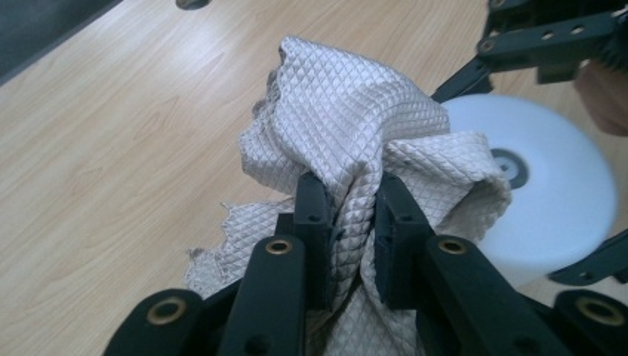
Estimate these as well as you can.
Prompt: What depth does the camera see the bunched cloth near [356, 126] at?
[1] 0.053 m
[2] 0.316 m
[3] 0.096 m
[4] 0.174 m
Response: 3

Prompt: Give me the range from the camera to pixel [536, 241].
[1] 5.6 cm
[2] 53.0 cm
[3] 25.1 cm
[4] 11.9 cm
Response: 4

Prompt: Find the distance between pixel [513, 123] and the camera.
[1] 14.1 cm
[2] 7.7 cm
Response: 1

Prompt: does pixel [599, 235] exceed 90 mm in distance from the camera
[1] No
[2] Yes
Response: 2

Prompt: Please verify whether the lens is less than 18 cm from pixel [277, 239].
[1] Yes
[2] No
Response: 1

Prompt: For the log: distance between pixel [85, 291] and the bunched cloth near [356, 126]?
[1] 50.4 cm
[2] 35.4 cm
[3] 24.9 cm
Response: 3

